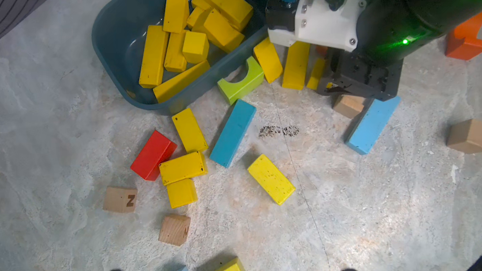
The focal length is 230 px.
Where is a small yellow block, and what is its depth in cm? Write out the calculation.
Pixel: (150, 78)
Edges: (149, 87), (158, 25)
Size in the image = sqrt((158 - 149)**2 + (87 - 25)**2) = 63 px
True size ~ 9.2 cm
Depth = focal length * true size / size in the image = 230 * 9.2 / 63 = 33.6 cm
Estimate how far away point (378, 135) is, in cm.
29.6
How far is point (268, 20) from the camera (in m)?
0.234
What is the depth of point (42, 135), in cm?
35.3
